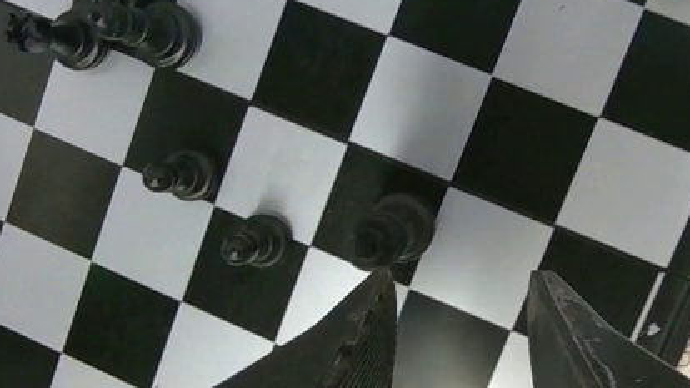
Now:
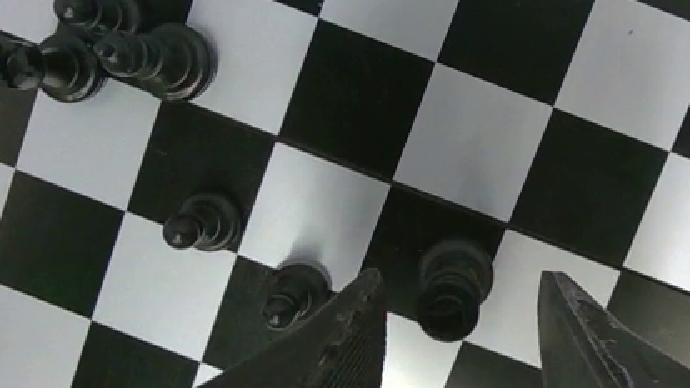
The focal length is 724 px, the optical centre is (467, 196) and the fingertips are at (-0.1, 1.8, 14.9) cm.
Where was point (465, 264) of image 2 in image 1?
[407, 216]
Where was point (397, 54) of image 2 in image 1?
[354, 28]
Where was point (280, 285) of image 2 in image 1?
[246, 229]
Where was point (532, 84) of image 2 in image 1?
[473, 55]
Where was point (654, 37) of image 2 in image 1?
[584, 12]
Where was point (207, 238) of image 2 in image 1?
[184, 188]
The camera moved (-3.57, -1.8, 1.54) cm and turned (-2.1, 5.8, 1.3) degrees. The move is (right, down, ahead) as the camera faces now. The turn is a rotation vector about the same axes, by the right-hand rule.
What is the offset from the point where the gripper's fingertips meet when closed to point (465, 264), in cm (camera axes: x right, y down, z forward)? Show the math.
Match in image 1: (407, 216)
Lens distortion: small
Corrected for the turn = (407, 216) rotated by (2.1, -5.8, -1.3) degrees = (333, 192)
Parallax in x = 333 − 465 = -132 px
Pixels from centre = 333 − 467 = -134 px
Depth = (focal length × move right − pixels from centre × move ahead) / parallax = (724 × (-3.57) − (-134) × 1.54) / (-132) = (-2584.68 − (-206.36)) / (-132) = -2378.32 / (-132) = 18.0 cm
Right of the camera = (x − centre x) × depth / focal length = (465 − 467) × 18.0 / 724 = 0.0 cm
Down from the camera = (y − centre y) × depth / focal length = (264 − 196) × 18.0 / 724 = 1.7 cm
From the fingertips = (right, down, depth) − fingertips = (0.0, 1.7, 18.0) − (-0.1, 1.8, 14.9) = (0.1, -0.1, 3.1) cm
If I closed now, would that point be between the fingertips? no
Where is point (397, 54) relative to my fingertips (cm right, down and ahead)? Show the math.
Match in image 1: (354, 28)
Lens distortion: small
Corrected for the turn = (354, 28) rotated by (2.1, -5.8, -1.3) degrees = (272, -1)
Parallax in x = 272 − 397 = -125 px
Pixels from centre = 272 − 467 = -195 px
Depth = (focal length × move right − pixels from centre × move ahead) / parallax = (724 × (-3.57) − (-195) × 1.54) / (-125) = (-2584.68 − (-300.3)) / (-125) = -2284.38 / (-125) = 18.3 cm
Right of the camera = (x − centre x) × depth / focal length = (397 − 467) × 18.3 / 724 = -1.8 cm
Down from the camera = (y − centre y) × depth / focal length = (54 − 196) × 18.3 / 724 = -3.6 cm
From the fingertips = (right, down, depth) − fingertips = (-1.8, -3.6, 18.3) − (-0.1, 1.8, 14.9) = (-1.7, -5.4, 3.4) cm
If I closed now, would that point be between the fingertips? no
